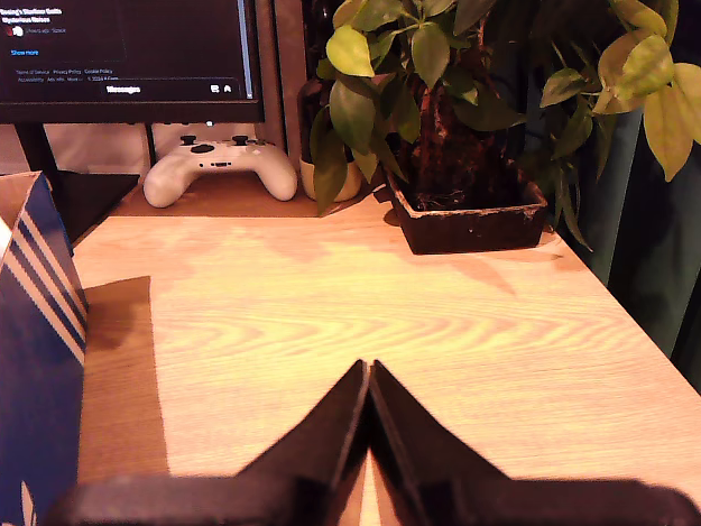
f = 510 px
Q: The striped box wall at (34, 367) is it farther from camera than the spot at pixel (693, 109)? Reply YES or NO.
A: NO
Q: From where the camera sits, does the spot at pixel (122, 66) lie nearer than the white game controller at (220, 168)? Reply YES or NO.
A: YES
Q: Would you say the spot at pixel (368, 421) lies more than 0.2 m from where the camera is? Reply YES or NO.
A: NO
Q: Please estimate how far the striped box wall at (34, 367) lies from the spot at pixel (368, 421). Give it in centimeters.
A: 19.6 cm
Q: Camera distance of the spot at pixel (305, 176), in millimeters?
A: 543 mm
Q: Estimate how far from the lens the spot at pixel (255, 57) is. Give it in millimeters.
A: 401 mm
